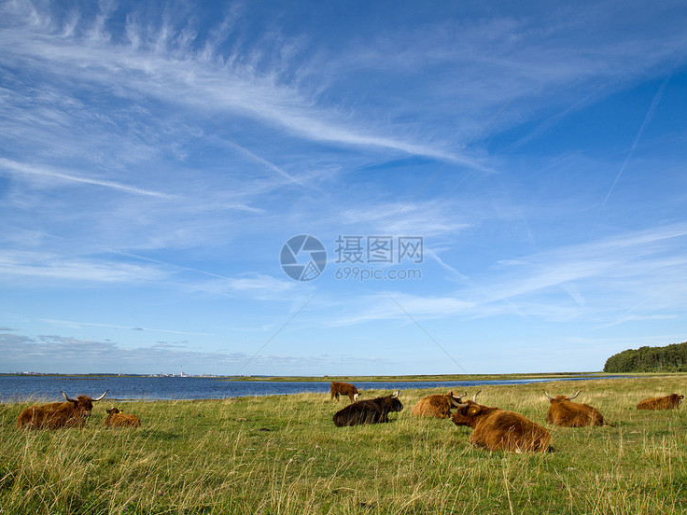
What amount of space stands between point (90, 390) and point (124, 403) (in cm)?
4542

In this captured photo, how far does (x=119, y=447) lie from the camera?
25.1ft

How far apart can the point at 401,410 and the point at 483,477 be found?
9.87 meters

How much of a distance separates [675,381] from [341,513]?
3694cm

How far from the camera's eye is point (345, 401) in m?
21.0

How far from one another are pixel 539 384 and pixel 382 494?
1493 inches

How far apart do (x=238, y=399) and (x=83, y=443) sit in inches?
650

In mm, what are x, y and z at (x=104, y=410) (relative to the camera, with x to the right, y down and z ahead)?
(-8040, 5167, 14773)

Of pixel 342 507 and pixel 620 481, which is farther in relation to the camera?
pixel 620 481

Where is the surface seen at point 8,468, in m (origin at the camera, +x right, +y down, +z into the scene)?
(-3.59, 2.28, 4.74)

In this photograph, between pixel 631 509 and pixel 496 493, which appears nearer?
pixel 631 509

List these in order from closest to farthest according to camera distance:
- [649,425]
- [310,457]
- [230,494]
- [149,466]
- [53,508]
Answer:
[53,508] < [230,494] < [149,466] < [310,457] < [649,425]

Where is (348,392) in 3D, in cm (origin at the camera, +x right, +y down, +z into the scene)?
(30, 759, 2426)

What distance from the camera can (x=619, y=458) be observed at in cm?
589

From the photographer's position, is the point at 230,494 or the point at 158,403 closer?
the point at 230,494

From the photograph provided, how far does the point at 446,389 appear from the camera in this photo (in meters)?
30.1

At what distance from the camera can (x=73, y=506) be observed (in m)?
4.11

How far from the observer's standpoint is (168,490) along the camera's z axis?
471cm

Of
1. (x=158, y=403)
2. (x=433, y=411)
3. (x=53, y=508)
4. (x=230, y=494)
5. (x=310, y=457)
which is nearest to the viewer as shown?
(x=53, y=508)

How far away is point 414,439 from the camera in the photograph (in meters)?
8.61

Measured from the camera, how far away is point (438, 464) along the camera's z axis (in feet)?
20.7

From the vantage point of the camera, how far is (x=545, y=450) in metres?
7.01

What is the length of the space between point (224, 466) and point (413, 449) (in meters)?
3.00
